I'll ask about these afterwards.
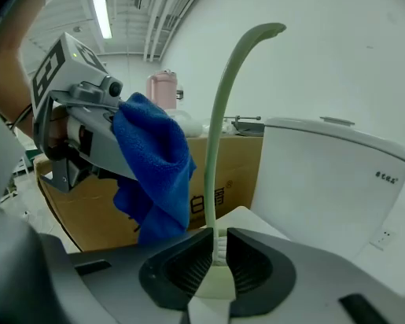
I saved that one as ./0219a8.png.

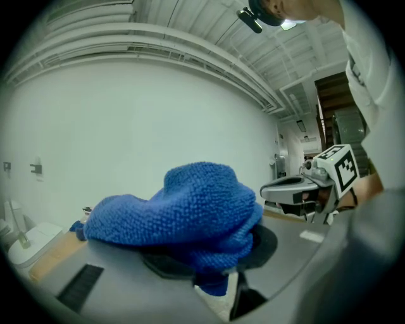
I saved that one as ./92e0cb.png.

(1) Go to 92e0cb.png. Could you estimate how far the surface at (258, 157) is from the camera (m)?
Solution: About 1.742 meters.
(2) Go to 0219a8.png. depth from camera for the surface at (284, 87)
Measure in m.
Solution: I'd say 0.415 meters.
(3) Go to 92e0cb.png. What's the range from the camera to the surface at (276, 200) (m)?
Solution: Its depth is about 0.146 meters.
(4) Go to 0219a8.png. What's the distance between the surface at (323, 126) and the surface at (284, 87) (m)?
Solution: I get 0.383 meters.
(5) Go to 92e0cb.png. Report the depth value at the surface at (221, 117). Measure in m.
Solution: 1.365 meters, roughly.
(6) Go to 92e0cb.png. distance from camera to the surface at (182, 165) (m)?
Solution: 1.050 meters or so.
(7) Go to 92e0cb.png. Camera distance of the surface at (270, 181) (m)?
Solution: Approximately 1.970 meters.
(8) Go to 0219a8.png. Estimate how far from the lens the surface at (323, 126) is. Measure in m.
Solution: Approximately 0.166 meters.
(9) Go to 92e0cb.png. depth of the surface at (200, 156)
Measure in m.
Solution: I'd estimate 1.160 meters.
